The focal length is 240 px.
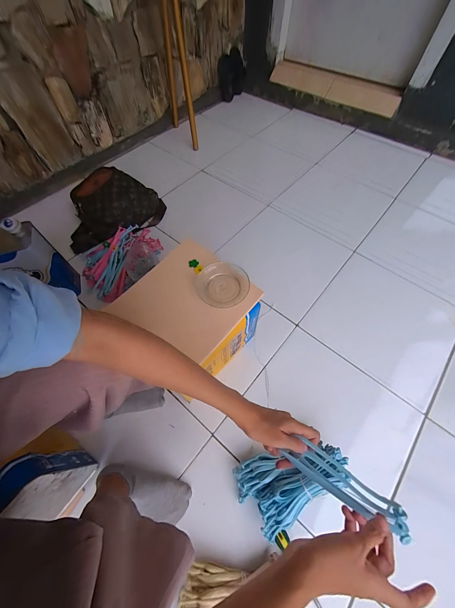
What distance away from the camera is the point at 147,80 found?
0.982 meters

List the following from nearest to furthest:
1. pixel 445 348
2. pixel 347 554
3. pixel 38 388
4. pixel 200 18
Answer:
pixel 347 554 < pixel 38 388 < pixel 445 348 < pixel 200 18

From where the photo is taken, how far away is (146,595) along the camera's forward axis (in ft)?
1.109

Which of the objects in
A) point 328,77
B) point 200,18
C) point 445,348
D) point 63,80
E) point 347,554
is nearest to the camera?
point 347,554

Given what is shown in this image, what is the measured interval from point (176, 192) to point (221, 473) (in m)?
1.077

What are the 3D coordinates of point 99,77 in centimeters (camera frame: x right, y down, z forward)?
(-49.0, -86.5, 90.9)

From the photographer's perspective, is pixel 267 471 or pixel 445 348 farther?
pixel 445 348

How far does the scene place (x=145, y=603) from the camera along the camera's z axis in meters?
0.331

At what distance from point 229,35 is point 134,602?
187.0cm

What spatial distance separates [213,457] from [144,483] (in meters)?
0.162

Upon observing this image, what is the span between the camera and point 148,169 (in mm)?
1184

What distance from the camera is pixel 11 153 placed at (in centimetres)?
86.9

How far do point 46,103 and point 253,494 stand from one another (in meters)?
1.382

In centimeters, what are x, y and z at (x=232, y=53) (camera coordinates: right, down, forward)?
(2.5, -126.1, 120.1)

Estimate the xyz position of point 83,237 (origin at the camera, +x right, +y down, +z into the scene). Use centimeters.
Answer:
(-52.0, -24.1, 86.2)

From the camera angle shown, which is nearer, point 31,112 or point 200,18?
point 31,112

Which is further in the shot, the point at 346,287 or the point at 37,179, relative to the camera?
the point at 37,179

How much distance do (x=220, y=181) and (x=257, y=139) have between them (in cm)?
33.1

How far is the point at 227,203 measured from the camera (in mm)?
1099

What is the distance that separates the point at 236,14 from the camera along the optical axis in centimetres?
106.8

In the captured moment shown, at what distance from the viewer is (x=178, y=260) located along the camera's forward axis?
1.962 ft

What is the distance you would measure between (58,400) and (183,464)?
407mm

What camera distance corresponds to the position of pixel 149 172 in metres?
1.192
